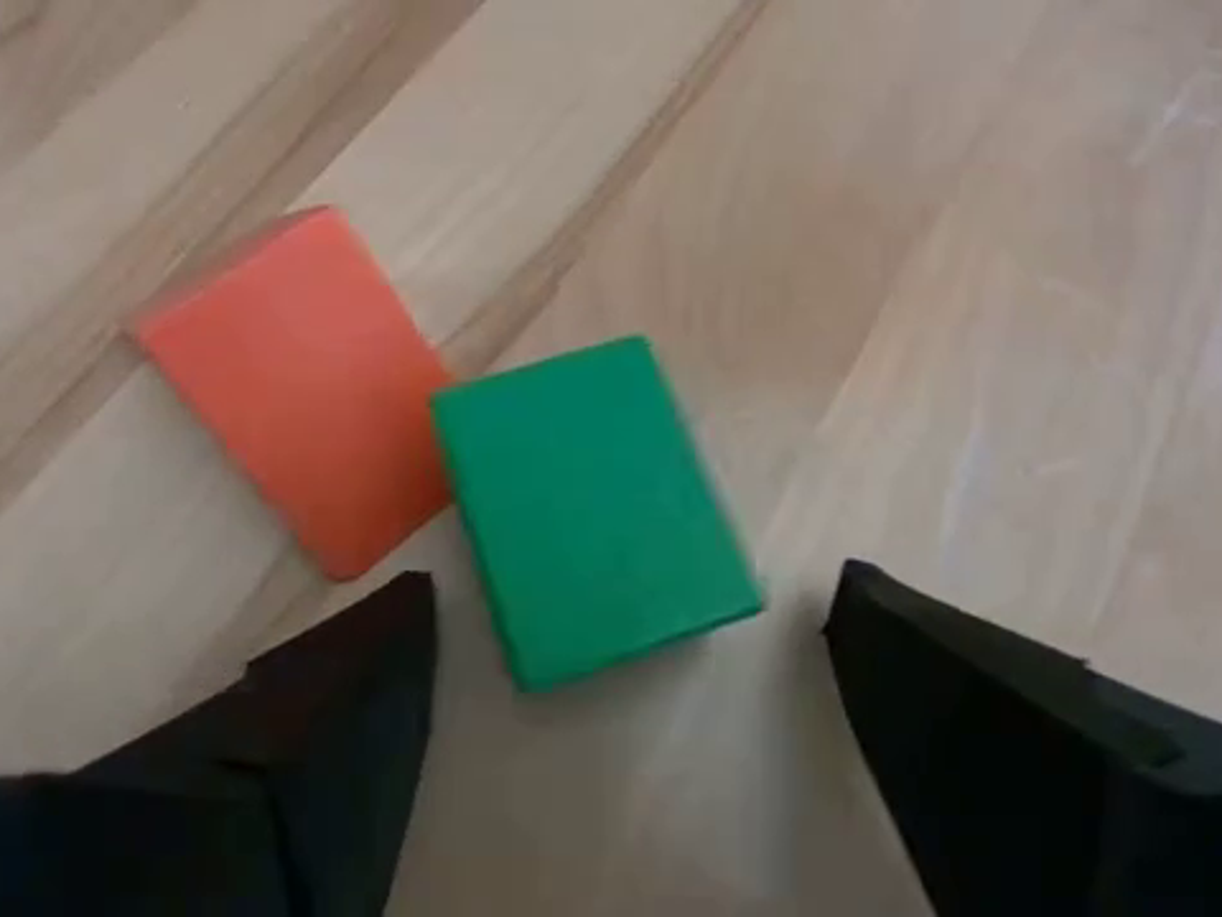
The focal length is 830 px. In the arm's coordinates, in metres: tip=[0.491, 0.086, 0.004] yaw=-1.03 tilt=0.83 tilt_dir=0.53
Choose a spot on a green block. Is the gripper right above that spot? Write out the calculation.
Green block: at (607, 546)
Going straight down, the gripper lands at: (638, 604)
Error right in the picture ~ -0.005 m
Error up in the picture ~ 0.002 m
Picture right, in the arm's axes = (cos(yaw), sin(yaw)) = (cos(-1.03), sin(-1.03)) = (0.515, -0.857)
Picture up, in the arm's axes = (-sin(yaw), cos(yaw)) = (0.857, 0.515)
Move = error right * picture right + error up * picture up = -0.005 * (0.515, -0.857) + 0.002 * (0.857, 0.515) = (-0.001, 0.005) m
Target = tip + move = (0.491, 0.086) + (-0.001, 0.005) = (0.490, 0.091) m
Length of the move = sqrt((-0.001)**2 + 0.005**2) = 0.005 m
Lined up (within 0.02 m)? 0.005 < 0.02, so yes
